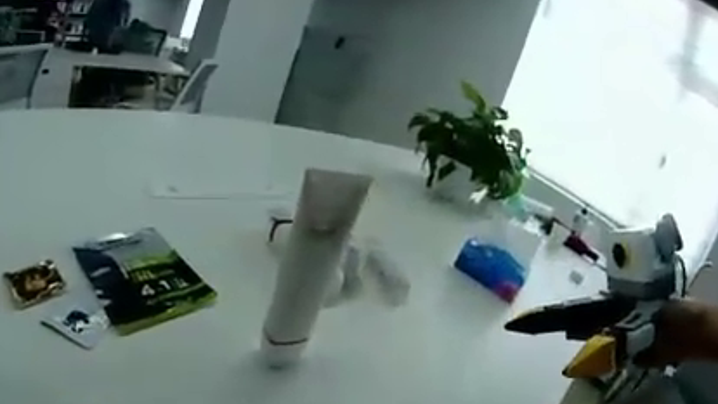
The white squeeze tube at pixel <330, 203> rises 18.0 centimeters from the table.
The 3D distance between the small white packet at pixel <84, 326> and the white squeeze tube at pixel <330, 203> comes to 24.6 centimeters.
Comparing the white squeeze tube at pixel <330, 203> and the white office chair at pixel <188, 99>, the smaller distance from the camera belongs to the white squeeze tube.
